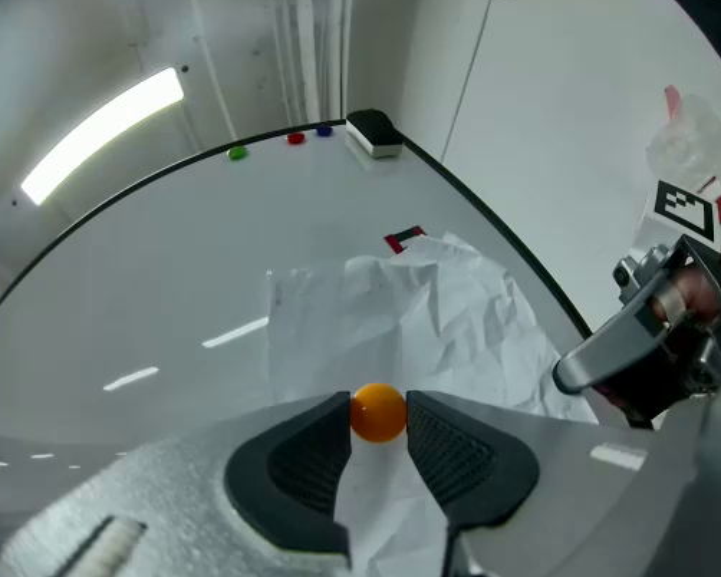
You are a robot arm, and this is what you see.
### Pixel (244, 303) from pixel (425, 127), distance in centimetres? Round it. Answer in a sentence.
Pixel (244, 303) and pixel (425, 127) are 162 cm apart.

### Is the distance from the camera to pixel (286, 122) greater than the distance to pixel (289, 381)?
yes

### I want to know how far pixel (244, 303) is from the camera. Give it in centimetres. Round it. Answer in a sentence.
The estimated depth of pixel (244, 303) from the camera is 18 cm.

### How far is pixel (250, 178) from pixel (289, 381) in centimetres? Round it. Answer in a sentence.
The direct distance between pixel (250, 178) and pixel (289, 381) works out to 27 cm.

